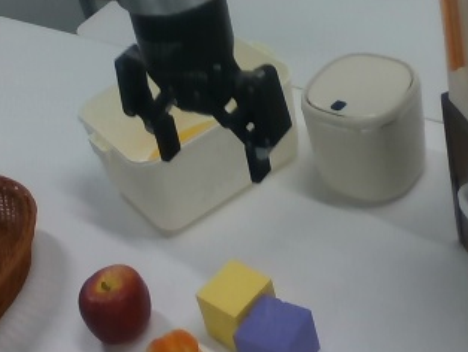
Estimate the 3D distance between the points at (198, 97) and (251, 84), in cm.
5.0
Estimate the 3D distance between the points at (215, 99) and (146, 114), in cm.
8.2
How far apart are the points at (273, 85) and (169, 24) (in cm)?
9.5
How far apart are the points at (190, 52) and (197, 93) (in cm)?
4.5
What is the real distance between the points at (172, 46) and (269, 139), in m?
0.105
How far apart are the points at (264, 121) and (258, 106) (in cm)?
1.4
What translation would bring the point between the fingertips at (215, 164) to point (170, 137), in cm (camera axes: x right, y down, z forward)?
-3.9, -2.1, 1.5
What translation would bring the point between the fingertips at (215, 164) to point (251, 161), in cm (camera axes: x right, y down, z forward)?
2.9, -0.7, -4.3
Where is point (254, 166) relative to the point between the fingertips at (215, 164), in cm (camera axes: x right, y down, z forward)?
3.1, -0.4, -4.2
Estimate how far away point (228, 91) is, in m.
0.692
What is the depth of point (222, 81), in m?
0.688
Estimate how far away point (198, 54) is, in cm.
66.7
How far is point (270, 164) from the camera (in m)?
0.731
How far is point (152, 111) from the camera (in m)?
0.750
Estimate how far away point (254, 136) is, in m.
0.704
